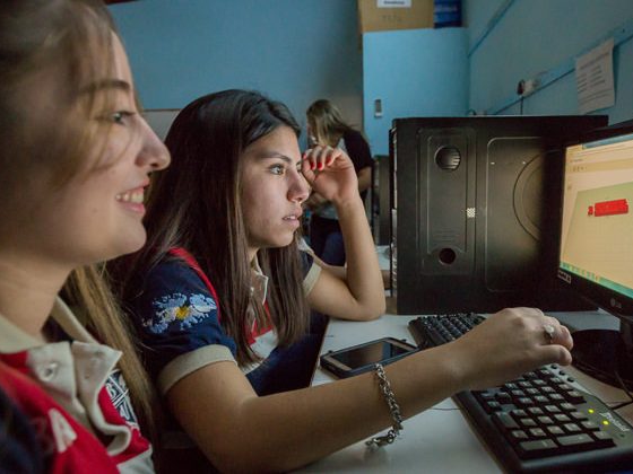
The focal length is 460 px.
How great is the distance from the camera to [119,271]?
754 mm

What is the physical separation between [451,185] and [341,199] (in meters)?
0.29

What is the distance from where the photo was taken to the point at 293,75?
3497 mm

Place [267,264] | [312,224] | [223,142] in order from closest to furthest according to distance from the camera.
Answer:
[223,142]
[267,264]
[312,224]

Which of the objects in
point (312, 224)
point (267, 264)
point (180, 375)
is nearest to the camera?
point (180, 375)

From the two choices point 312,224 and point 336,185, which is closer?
point 336,185

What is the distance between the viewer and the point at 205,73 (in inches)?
142

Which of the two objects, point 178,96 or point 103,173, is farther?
point 178,96

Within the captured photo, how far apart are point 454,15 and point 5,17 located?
2.60m

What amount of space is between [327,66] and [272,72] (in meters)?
0.42

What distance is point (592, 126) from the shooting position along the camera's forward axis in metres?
0.94

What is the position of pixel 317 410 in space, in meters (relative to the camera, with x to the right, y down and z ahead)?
(0.00, 0.19, 0.51)

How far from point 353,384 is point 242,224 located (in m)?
0.42

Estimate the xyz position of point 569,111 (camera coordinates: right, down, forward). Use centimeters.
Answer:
(70, -35, 126)

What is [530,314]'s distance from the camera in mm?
544

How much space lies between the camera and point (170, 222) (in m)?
0.82

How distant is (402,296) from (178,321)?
52cm

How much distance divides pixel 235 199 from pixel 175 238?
13cm

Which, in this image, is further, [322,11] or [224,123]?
[322,11]

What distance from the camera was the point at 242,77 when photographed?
3590mm

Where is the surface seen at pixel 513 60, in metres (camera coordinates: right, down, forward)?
(0.74, -0.67, 1.72)

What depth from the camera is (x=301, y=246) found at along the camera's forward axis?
1190 millimetres

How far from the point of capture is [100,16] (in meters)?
0.49
